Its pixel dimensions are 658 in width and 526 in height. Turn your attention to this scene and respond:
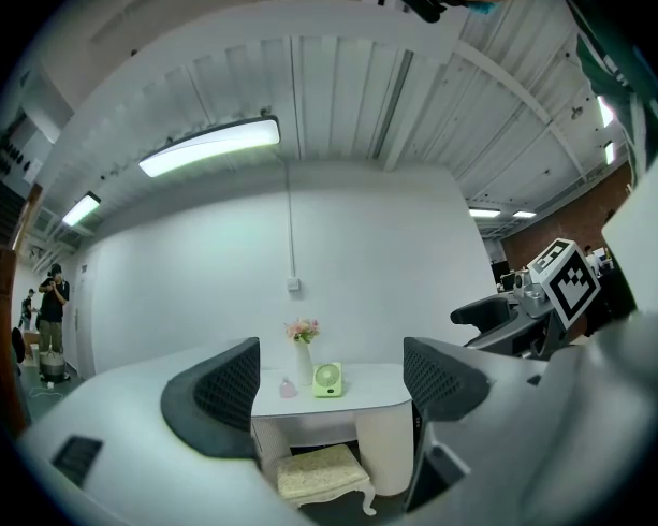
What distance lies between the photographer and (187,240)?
3.953 ft

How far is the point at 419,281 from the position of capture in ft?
3.932

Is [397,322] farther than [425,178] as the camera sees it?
No

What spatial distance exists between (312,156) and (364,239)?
104.2 centimetres

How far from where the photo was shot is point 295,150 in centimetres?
138.4

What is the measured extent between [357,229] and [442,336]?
1131mm

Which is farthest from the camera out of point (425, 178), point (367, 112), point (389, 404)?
point (425, 178)

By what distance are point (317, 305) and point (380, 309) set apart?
0.461 metres

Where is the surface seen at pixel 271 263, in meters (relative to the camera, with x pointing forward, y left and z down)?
(1.185, 0.438, 0.004)

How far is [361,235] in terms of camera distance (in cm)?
128.1

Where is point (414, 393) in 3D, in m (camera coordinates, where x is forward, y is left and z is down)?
(0.064, -0.044, 0.068)

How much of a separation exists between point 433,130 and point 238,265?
225.5 centimetres

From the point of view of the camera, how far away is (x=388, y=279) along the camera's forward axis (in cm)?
119.1

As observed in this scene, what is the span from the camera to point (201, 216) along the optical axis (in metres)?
1.275

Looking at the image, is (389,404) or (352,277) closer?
(389,404)

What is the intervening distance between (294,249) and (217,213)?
844 millimetres

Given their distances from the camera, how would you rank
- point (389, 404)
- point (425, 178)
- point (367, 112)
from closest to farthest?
1. point (389, 404)
2. point (367, 112)
3. point (425, 178)

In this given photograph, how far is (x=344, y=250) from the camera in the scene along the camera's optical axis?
1.238m

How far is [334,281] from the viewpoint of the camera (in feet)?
3.838

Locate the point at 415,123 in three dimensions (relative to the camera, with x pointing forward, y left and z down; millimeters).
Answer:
(1166, -842, -1361)

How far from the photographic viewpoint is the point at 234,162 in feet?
4.409

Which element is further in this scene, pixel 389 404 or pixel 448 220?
pixel 448 220

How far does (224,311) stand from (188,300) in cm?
37.8
